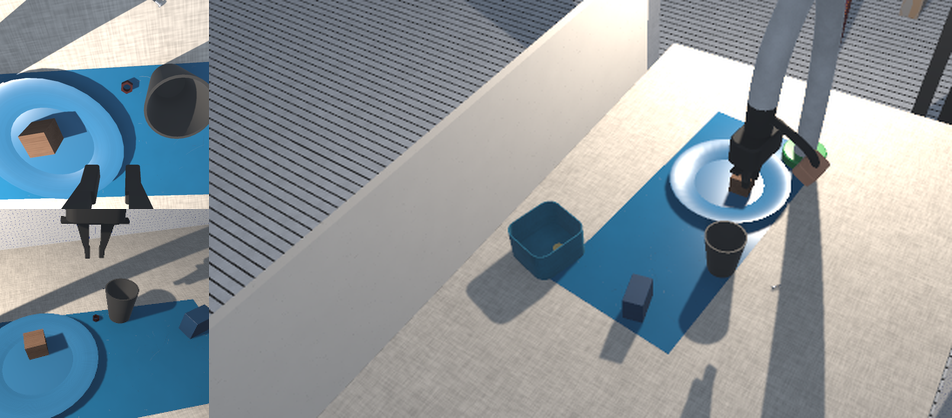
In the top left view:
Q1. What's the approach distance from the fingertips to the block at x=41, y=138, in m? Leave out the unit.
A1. 0.134

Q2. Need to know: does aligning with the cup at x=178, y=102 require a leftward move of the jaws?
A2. No.

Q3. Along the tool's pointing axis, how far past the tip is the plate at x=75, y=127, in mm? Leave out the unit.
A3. 172

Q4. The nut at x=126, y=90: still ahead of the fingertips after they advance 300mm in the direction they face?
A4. No.

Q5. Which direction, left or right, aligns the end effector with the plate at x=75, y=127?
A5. left

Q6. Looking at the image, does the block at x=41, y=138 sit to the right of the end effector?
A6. No.

